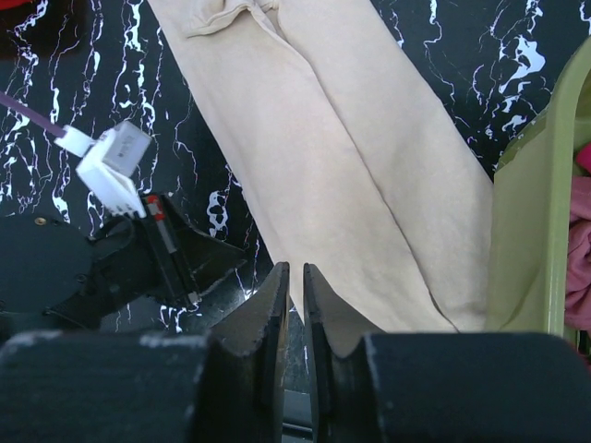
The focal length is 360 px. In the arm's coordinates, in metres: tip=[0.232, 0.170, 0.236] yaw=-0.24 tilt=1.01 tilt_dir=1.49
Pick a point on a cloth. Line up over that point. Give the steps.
Cloth: pixel (366, 188)
Where the gripper would land: (355, 269)
Offset right in the picture ≈ 0.014 m
Offset up in the picture ≈ 0.081 m
Picture right, in the arm's axes = (cos(yaw), sin(yaw)) = (cos(-0.24), sin(-0.24)) = (0.971, -0.238)
Picture up, in the arm's axes = (-sin(yaw), cos(yaw)) = (0.238, 0.971)
Move = offset right * picture right + offset up * picture up = 0.014 * (0.971, -0.238) + 0.081 * (0.238, 0.971) = (0.033, 0.075) m
Target = tip + move = (0.232, 0.170) + (0.033, 0.075) = (0.265, 0.245) m
Length of the move = sqrt(0.033^2 + 0.075^2) = 0.082 m
Lined up before moving (within 0.02 m)? 0.082 >= 0.02, so no
